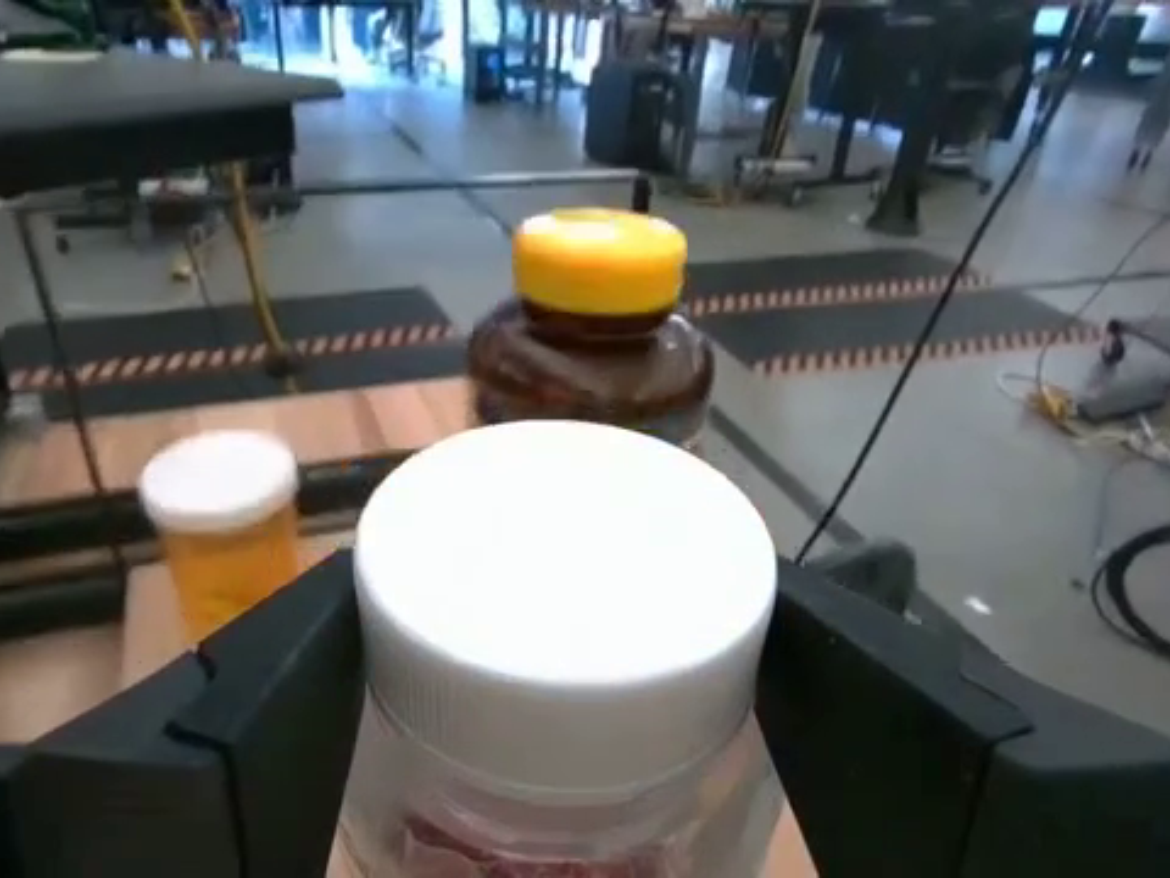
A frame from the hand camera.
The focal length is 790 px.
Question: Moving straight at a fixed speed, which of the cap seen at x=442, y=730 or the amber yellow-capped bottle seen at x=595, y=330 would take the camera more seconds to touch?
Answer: the amber yellow-capped bottle

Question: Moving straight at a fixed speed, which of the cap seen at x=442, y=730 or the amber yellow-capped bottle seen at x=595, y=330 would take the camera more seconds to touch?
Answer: the amber yellow-capped bottle

